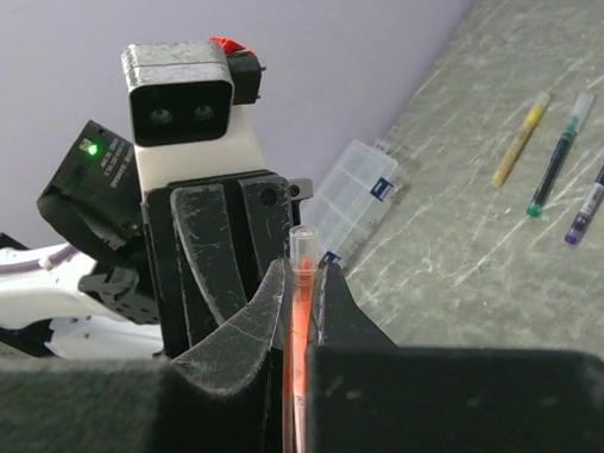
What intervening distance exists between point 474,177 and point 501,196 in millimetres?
56

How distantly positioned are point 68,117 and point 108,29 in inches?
4.78

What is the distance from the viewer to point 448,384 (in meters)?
0.034

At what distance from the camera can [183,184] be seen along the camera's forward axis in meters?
0.235

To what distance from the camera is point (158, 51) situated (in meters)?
0.213

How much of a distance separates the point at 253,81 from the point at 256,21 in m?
0.522

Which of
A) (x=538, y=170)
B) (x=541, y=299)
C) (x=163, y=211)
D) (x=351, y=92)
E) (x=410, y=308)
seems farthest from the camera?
(x=351, y=92)

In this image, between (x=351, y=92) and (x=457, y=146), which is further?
(x=351, y=92)

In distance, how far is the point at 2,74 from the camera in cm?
62.6

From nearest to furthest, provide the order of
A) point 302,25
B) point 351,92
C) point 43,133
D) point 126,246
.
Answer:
point 126,246, point 43,133, point 302,25, point 351,92

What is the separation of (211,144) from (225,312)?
0.081 m

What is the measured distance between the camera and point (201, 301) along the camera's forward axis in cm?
22.6

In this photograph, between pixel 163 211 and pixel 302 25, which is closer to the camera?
pixel 163 211

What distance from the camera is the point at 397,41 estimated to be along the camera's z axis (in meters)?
0.787

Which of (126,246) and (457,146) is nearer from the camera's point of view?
(126,246)

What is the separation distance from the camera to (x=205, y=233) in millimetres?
218

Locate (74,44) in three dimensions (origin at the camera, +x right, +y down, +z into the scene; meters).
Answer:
(-0.279, -0.224, 0.641)

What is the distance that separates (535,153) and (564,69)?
0.373 ft

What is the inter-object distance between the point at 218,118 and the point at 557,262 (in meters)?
0.344

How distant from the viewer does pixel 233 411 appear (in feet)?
0.159

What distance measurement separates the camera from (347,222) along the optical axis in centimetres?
68.8

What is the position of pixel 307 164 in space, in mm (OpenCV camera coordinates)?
(9, -95, 792)

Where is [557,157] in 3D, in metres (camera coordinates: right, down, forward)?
(0.251, -0.068, 0.491)
